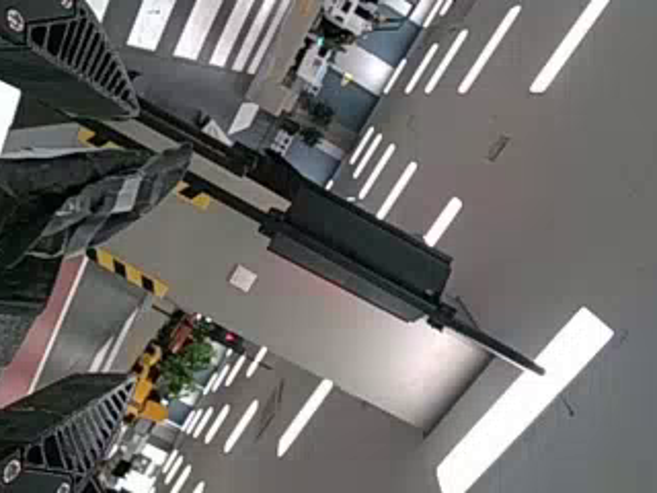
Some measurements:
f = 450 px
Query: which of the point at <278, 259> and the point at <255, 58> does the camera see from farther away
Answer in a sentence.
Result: When the point at <278, 259> and the point at <255, 58> are compared by camera distance, the farther is the point at <255, 58>.
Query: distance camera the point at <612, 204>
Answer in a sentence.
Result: Relative to the camera, the point at <612, 204> sits at a depth of 7.9 ft.
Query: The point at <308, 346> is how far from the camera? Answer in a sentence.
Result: The camera sees the point at <308, 346> at a depth of 8.4 ft.
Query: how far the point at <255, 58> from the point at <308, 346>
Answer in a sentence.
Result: The actual distance between the point at <255, 58> and the point at <308, 346> is close to 12.8 ft.
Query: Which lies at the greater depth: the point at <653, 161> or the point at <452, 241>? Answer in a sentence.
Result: Between the point at <653, 161> and the point at <452, 241>, the object deeper in the scene is the point at <452, 241>.
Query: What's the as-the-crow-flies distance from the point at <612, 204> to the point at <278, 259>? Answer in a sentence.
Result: Going straight from the point at <612, 204> to the point at <278, 259> covers 5.8 ft.
